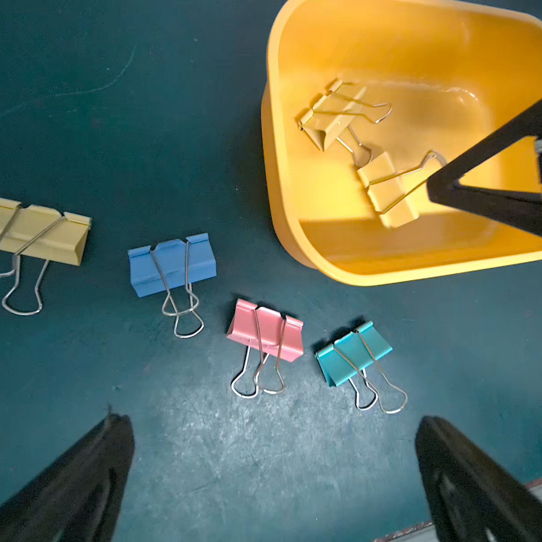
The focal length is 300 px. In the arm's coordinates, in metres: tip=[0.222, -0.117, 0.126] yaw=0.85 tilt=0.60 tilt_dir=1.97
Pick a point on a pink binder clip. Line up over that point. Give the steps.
Pink binder clip: at (259, 328)
Where the gripper would land: (225, 352)
Offset right in the picture ≈ 0.021 m
Offset up in the picture ≈ 0.016 m
Picture right, in the arm's axes = (cos(yaw), sin(yaw)) = (cos(0.85), sin(0.85)) = (0.660, 0.751)
Picture up, in the arm's axes = (-sin(yaw), cos(yaw)) = (-0.751, 0.660)
Move = offset right · picture right + offset up · picture up = 0.021 · (0.660, 0.751) + 0.016 · (-0.751, 0.660) = (0.002, 0.026) m
Goal = tip + move = (0.222, -0.117) + (0.002, 0.026) = (0.224, -0.091) m
Distance to move = √(0.002² + 0.026²) = 0.026 m
Already lined up (within 0.02 m)? 0.026 ≥ 0.02, so no
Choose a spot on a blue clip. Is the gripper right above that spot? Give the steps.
Blue clip: at (169, 253)
Where the gripper would land: (225, 352)
Offset right in the picture ≈ -0.037 m
Offset up in the picture ≈ 0.063 m
Picture right, in the arm's axes = (cos(yaw), sin(yaw)) = (cos(0.85), sin(0.85)) = (0.660, 0.751)
Picture up, in the arm's axes = (-sin(yaw), cos(yaw)) = (-0.751, 0.660)
Move = offset right · picture right + offset up · picture up = -0.037 · (0.660, 0.751) + 0.063 · (-0.751, 0.660) = (-0.072, 0.014) m
Goal = tip + move = (0.222, -0.117) + (-0.072, 0.014) = (0.150, -0.103) m
Distance to move = √((-0.072)² + 0.014²) = 0.073 m
Lined up (within 0.02 m)? 0.073 ≥ 0.02, so no
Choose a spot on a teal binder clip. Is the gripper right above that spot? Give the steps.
Teal binder clip: at (362, 347)
Where the gripper would land: (225, 352)
Offset right in the picture ≈ 0.103 m
Offset up in the picture ≈ -0.002 m
Picture right, in the arm's axes = (cos(yaw), sin(yaw)) = (cos(0.85), sin(0.85)) = (0.660, 0.751)
Picture up, in the arm's axes = (-sin(yaw), cos(yaw)) = (-0.751, 0.660)
Move = offset right · picture right + offset up · picture up = 0.103 · (0.660, 0.751) + (-0.002) · (-0.751, 0.660) = (0.069, 0.076) m
Goal = tip + move = (0.222, -0.117) + (0.069, 0.076) = (0.291, -0.041) m
Distance to move = √(0.069² + 0.076²) = 0.103 m
Lined up (within 0.02 m)? 0.103 ≥ 0.02, so no
